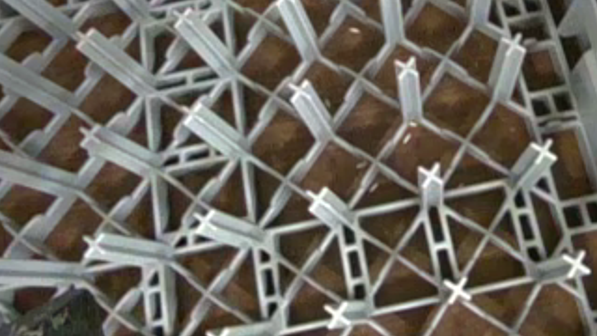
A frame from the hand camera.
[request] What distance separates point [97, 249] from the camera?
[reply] 0.331 m
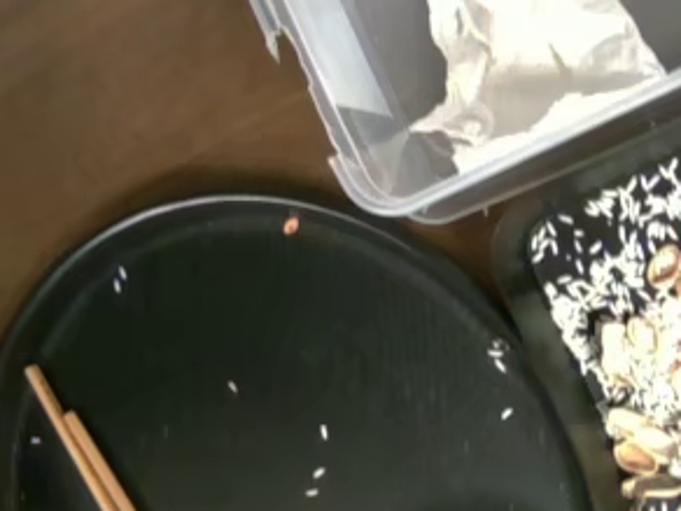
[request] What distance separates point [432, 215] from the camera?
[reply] 0.346 m
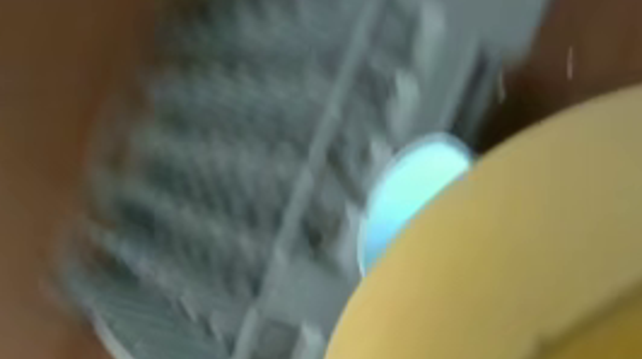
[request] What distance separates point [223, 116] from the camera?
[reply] 0.697 m
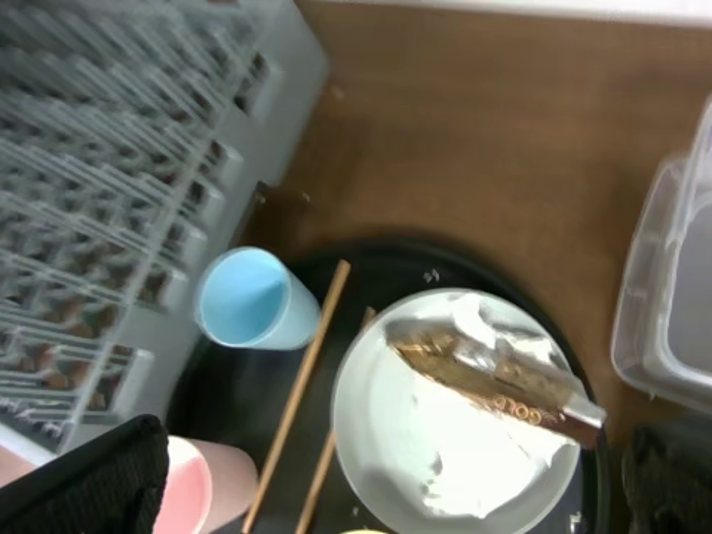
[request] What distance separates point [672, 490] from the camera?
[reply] 0.074 m
